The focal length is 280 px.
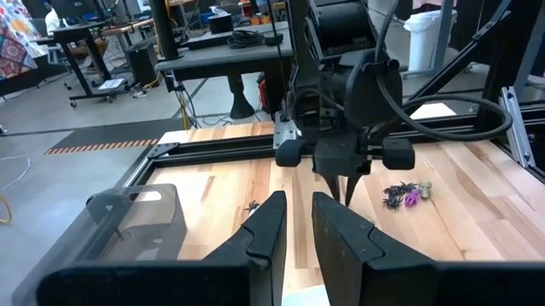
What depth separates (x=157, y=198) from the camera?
45.4cm

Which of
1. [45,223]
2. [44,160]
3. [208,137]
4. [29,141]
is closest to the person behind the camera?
[208,137]

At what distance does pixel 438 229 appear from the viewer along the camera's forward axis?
1.292ft

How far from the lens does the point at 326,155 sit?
0.330 m

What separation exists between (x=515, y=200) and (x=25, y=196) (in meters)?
2.991

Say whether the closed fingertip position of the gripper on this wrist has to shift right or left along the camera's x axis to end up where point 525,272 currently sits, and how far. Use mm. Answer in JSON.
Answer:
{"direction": "right", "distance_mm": 22}

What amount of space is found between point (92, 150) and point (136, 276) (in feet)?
10.609

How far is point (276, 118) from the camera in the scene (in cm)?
72.4

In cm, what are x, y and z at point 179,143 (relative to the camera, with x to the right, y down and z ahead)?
(-23.9, -3.1, 68.8)

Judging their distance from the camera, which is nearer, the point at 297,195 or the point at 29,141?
the point at 297,195

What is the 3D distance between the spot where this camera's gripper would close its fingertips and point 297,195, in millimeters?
393

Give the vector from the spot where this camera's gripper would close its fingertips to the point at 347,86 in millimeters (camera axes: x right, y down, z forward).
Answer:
(62, -88, 166)

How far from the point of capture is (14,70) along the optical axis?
4.591 metres

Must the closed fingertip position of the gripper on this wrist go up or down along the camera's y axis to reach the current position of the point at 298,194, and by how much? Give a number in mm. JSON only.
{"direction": "down", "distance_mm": 51}

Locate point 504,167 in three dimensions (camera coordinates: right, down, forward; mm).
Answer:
(408, 20, 484)

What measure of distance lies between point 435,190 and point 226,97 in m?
3.148

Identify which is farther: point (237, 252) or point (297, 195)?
point (297, 195)

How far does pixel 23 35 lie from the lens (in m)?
4.564

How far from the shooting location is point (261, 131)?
2.338 feet

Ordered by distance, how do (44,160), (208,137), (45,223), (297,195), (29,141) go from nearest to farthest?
(297,195)
(208,137)
(45,223)
(44,160)
(29,141)

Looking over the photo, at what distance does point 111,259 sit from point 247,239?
1.533 feet

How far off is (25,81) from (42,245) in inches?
178.81

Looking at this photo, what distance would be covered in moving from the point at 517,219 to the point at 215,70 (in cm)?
82.3

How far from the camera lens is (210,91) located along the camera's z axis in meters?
3.685

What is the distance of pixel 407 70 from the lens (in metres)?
3.269

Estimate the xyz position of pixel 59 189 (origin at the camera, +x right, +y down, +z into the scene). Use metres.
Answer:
(-1.759, 0.281, 2.225)

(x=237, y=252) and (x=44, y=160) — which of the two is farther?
(x=44, y=160)
